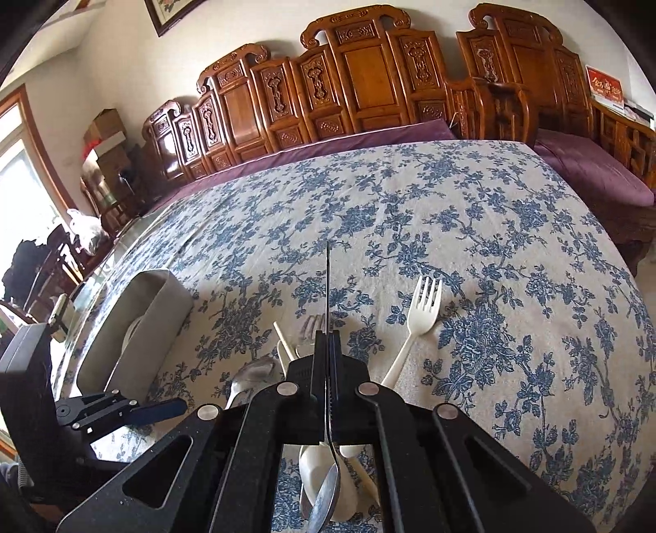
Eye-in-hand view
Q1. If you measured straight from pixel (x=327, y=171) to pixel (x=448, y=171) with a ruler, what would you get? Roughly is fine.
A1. 23 centimetres

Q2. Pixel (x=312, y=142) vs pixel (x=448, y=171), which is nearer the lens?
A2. Pixel (x=448, y=171)

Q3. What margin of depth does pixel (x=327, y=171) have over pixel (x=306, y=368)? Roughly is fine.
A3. 37 centimetres

